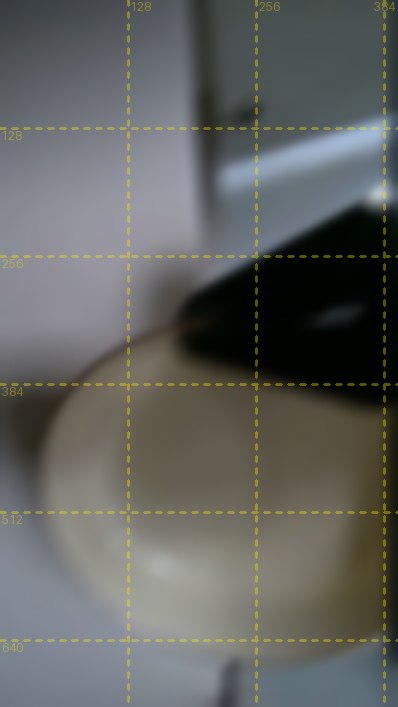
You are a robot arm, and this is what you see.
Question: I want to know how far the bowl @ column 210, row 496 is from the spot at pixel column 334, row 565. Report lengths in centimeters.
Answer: Approximately 6.0 cm.

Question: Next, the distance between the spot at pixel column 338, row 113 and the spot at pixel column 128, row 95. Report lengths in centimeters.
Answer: Approximately 26.1 cm.

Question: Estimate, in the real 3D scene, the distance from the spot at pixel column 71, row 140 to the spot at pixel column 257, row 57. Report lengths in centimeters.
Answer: Approximately 14.5 cm.

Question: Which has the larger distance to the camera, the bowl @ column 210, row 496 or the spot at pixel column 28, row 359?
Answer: The spot at pixel column 28, row 359.

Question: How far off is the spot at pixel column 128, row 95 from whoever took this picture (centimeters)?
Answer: Approximately 17.3 cm.

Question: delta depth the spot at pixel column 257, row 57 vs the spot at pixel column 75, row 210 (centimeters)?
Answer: Approximately 4.9 cm.

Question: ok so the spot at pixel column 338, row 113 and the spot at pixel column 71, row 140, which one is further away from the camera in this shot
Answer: The spot at pixel column 338, row 113.

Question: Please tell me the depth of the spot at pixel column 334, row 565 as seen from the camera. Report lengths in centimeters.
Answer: Approximately 15.5 cm.

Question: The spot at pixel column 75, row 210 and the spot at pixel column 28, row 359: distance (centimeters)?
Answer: Approximately 8.6 cm.

